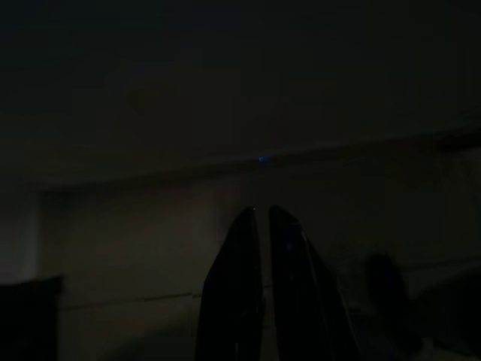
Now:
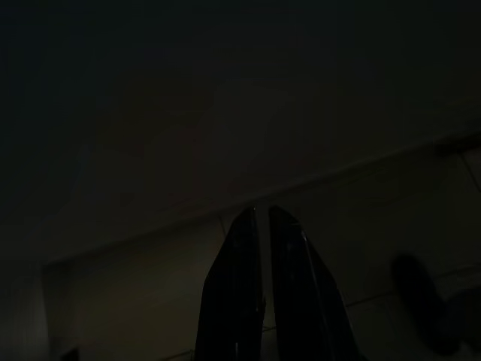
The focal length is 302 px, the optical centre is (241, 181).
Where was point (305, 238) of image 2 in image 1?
on the gripper
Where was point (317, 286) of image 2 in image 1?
on the gripper
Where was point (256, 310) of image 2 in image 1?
on the gripper
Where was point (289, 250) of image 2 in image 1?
on the gripper
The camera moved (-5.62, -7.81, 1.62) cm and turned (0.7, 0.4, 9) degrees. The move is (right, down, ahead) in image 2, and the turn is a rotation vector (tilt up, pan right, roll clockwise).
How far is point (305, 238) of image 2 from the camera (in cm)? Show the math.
Same point in image 1: it moves with the camera, so can't triangulate
Depth by eye ≈ 8.2 cm
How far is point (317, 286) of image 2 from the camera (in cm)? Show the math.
Same point in image 1: it moves with the camera, so can't triangulate
Depth by eye ≈ 7.0 cm
